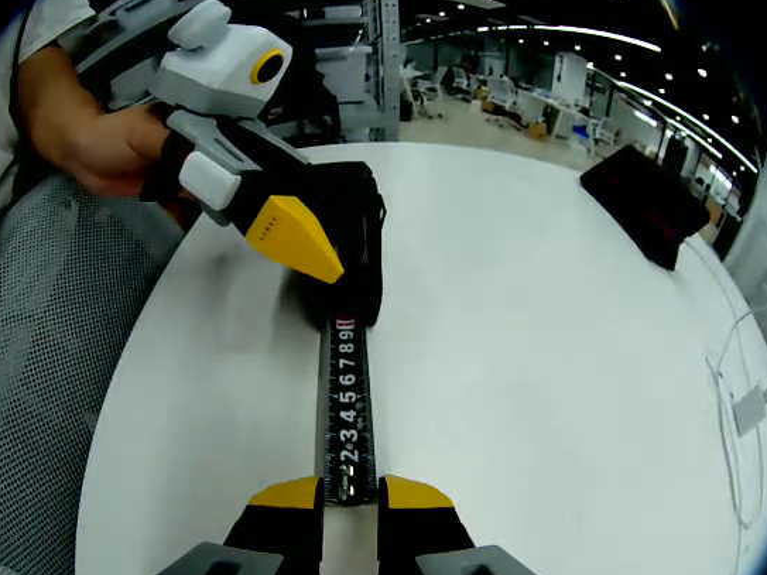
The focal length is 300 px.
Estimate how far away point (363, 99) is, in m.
0.93
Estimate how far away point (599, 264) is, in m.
0.22
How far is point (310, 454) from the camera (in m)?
0.14
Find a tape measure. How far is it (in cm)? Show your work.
Position in the image: (345, 406)
Opposite edges: (319, 411), (370, 407)
Size in the image = sqrt((370 - 319)^2 + (411 - 407)^2) = 51 px
Physical size ≈ 2.4 cm
Depth = focal length * physical size / size in the image = 300 * 2.4 / 51 = 14.1 cm
